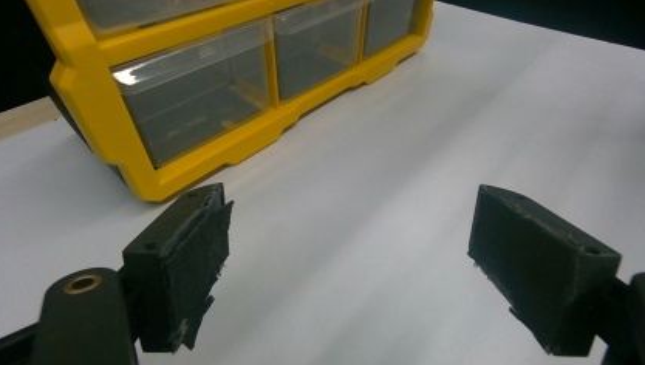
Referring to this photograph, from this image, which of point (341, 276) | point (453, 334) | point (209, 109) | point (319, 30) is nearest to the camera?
point (453, 334)

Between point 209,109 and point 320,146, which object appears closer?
point 209,109

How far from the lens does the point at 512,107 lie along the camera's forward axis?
36.3cm

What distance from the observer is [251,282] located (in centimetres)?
21.6

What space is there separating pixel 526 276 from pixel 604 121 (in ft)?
1.269

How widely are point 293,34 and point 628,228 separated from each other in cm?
30.2

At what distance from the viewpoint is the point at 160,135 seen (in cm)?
23.4

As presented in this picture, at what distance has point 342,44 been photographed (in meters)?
0.334

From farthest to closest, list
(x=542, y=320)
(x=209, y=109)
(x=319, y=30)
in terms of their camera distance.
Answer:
(x=319, y=30) → (x=209, y=109) → (x=542, y=320)

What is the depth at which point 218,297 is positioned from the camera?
0.682 ft

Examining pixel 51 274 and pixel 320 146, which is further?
pixel 320 146

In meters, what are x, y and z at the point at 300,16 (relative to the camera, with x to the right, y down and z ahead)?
(-0.017, -0.130, 0.262)

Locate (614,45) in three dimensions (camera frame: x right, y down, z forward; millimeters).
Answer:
(415, -194, 476)

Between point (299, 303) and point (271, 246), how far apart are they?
0.046 metres

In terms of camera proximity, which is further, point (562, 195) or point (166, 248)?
point (562, 195)

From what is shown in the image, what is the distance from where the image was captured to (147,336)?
0.234 ft

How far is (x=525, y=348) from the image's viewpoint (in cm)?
19.1

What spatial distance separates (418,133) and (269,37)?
16.4 cm

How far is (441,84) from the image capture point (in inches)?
15.48

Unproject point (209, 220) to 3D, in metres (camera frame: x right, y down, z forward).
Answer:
(-0.029, 0.010, 0.086)

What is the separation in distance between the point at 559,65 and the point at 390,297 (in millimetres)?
409

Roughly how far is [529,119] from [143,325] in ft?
1.275

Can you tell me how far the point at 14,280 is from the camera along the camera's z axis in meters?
0.212
